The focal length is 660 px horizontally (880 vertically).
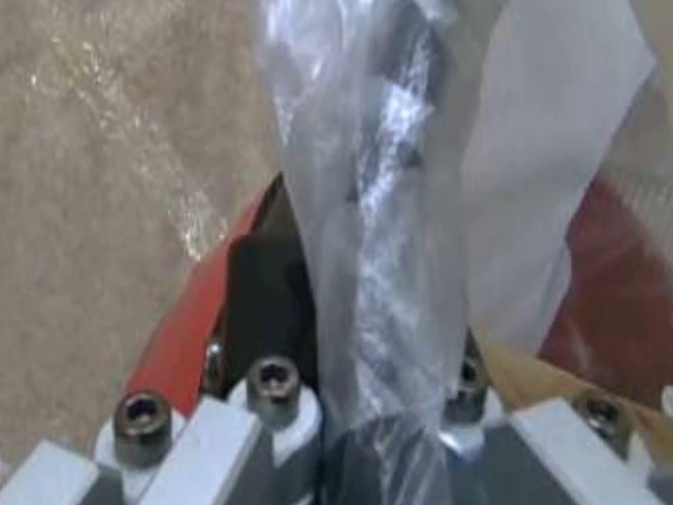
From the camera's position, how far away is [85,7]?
554 mm

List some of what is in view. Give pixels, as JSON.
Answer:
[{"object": "clear plastic liner", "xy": [387, 75]}]

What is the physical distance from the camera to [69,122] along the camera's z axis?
0.510 meters

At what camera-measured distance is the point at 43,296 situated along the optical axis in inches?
17.97

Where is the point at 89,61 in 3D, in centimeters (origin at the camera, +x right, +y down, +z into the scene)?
(-21.1, -12.3, 53.7)

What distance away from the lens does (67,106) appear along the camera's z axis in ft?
1.686

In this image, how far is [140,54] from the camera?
22.06 inches

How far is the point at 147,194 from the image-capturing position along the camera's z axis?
1.696 feet

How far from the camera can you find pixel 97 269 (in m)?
0.479

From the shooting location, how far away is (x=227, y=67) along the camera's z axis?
0.596 meters

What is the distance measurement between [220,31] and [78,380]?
286 mm

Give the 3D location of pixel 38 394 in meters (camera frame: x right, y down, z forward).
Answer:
(-0.205, 0.073, 0.433)
